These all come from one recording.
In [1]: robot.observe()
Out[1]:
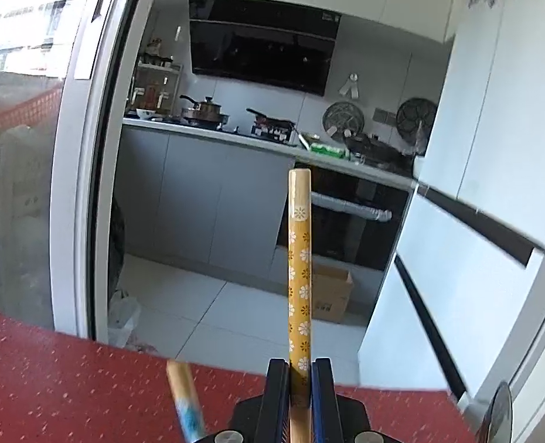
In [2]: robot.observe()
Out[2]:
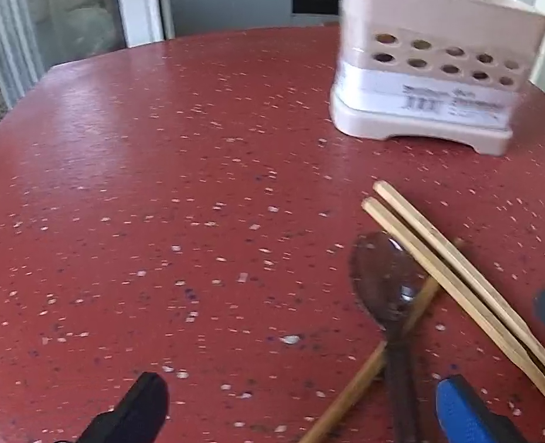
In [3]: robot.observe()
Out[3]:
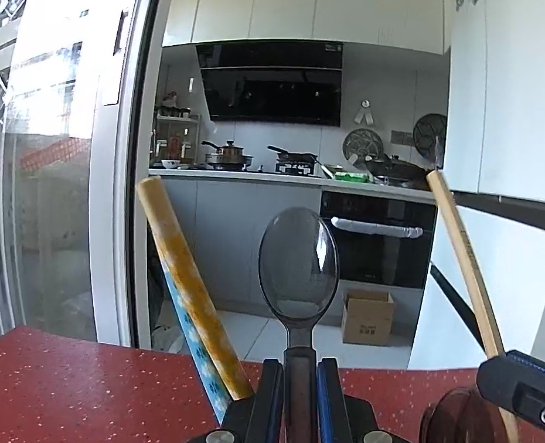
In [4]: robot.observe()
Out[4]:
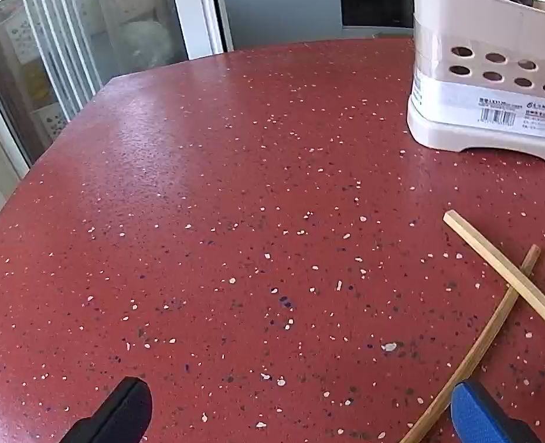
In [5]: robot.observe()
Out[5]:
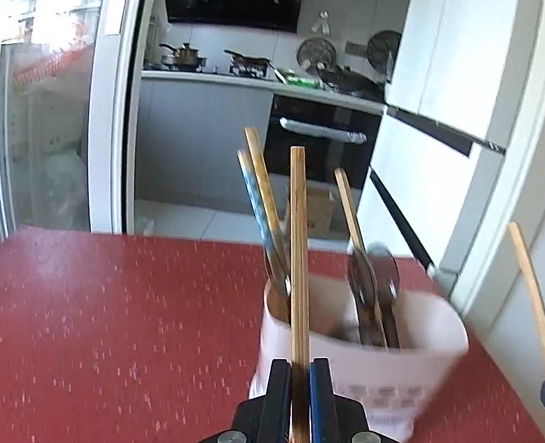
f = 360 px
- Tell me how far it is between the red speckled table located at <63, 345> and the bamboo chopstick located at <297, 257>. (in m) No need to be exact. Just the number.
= 0.3
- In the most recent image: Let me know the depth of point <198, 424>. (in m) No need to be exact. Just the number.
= 0.3
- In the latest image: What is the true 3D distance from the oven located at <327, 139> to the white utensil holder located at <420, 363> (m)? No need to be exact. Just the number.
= 1.8
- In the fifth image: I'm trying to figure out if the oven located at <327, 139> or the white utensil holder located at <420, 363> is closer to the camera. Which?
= white utensil holder
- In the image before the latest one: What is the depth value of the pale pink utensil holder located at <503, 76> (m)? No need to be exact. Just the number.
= 0.2
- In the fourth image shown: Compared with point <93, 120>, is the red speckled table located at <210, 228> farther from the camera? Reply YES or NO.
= NO.
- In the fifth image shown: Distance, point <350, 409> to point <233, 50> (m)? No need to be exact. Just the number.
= 2.4
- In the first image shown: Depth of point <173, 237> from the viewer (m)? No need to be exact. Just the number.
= 1.9
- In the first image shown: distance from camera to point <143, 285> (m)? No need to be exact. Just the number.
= 1.7
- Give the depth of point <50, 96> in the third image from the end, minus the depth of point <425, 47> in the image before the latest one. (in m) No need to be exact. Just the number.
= 0.3
